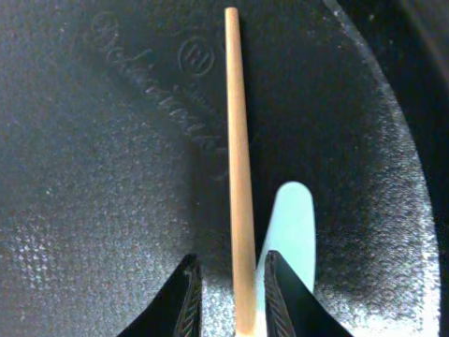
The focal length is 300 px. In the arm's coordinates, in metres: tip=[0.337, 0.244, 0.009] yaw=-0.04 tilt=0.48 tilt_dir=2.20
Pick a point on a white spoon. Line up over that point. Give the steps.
White spoon: at (290, 234)
Spot straight below the gripper: (235, 275)
Error right in the image ≈ 0.016 m
Error up in the image ≈ 0.012 m
Image right, in the arm's axes = (cos(yaw), sin(yaw)) = (cos(-0.04), sin(-0.04)) = (0.999, -0.040)
Image up, in the arm's axes = (-sin(yaw), cos(yaw)) = (0.040, 0.999)
Move = error right × image right + error up × image up = 0.016 × (0.999, -0.040) + 0.012 × (0.040, 0.999) = (0.016, 0.011) m
Goal = tip + move = (0.337, 0.244) + (0.016, 0.011) = (0.353, 0.255) m
Distance to move = √(0.016² + 0.011²) = 0.019 m
Lined up before moving (within 0.02 m)? 0.019 < 0.02, so yes
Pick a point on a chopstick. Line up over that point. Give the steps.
Chopstick: at (238, 158)
Spot straight below the gripper: (235, 275)
Error right in the image ≈ -0.001 m
Error up in the image ≈ 0.037 m
Image right, in the arm's axes = (cos(yaw), sin(yaw)) = (cos(-0.04), sin(-0.04)) = (0.999, -0.040)
Image up, in the arm's axes = (-sin(yaw), cos(yaw)) = (0.040, 0.999)
Move = error right × image right + error up × image up = -0.001 × (0.999, -0.040) + 0.037 × (0.040, 0.999) = (0.000, 0.037) m
Goal = tip + move = (0.337, 0.244) + (0.000, 0.037) = (0.337, 0.281) m
Distance to move = √(0.000² + 0.037²) = 0.037 m
Lined up before moving (within 0.02 m)? 0.037 ≥ 0.02, so no
